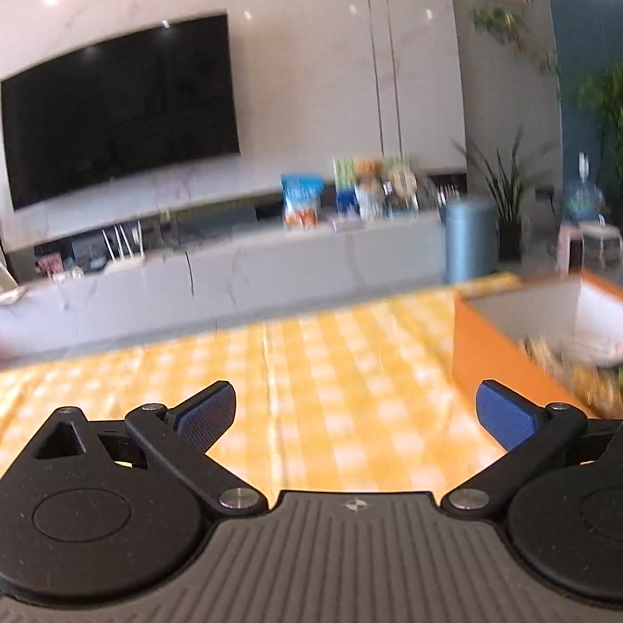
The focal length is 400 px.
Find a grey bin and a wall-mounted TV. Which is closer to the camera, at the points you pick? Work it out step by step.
Grey bin: at (471, 216), depth ~ 158.4 cm
Wall-mounted TV: at (142, 100), depth ~ 134.0 cm
Compare the depths: 134.0 < 158.4
Answer: wall-mounted TV
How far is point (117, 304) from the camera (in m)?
1.419
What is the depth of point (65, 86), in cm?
118.3
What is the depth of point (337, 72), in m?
1.644
